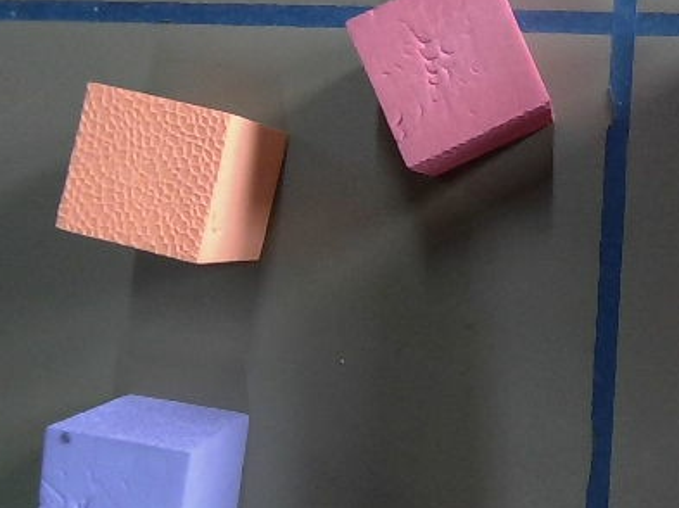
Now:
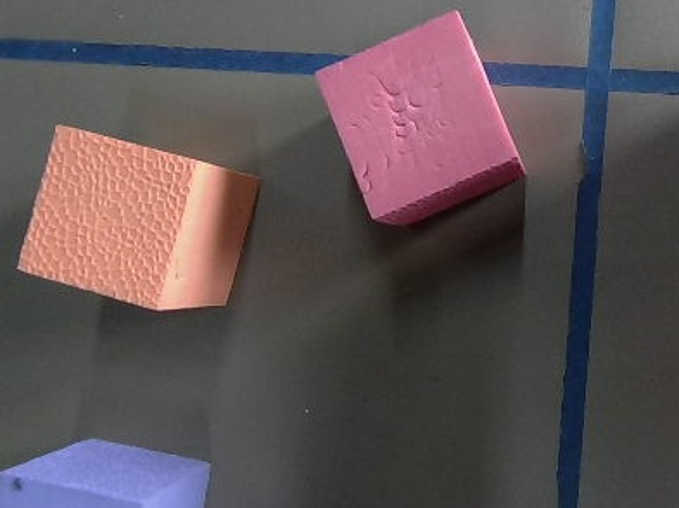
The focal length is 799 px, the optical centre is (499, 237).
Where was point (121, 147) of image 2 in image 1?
[154, 103]
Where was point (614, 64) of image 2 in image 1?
[640, 8]
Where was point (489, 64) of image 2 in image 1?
[516, 11]
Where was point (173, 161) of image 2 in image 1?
[207, 115]
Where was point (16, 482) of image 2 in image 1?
[64, 436]
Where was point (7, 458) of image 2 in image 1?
[50, 415]
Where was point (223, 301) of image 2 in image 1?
[256, 255]
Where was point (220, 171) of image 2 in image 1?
[251, 125]
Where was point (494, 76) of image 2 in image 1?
[521, 23]
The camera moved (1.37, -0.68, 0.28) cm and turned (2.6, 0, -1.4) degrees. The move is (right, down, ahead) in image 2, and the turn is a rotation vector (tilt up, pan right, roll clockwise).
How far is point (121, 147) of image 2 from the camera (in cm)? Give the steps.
In image 1: (154, 103)
Lens distortion: small
With the camera's turn undone = (154, 103) rotated by (-2.6, 0, 1.4) degrees = (159, 132)
Disparity in x = 159 - 121 = 38 px
Pixels from centre = 159 - 499 = -340 px
Depth = (focal length × move right - pixels from centre × move ahead) / disparity = (799 × 1.37 - (-340) × 0.28) / 38 = (1094.63 - (-95.2)) / 38 = 1189.83 / 38 = 31.3 cm
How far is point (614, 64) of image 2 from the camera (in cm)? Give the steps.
In image 1: (640, 8)
Lens distortion: small
With the camera's turn undone = (640, 8) rotated by (-2.6, 0, 1.4) degrees = (643, 50)
Disparity in x = 643 - 614 = 29 px
Pixels from centre = 643 - 499 = 144 px
Depth = (focal length × move right - pixels from centre × move ahead) / disparity = (799 × 1.37 - 144 × 0.28) / 29 = (1094.63 - 40.32) / 29 = 1054.31 / 29 = 36.4 cm
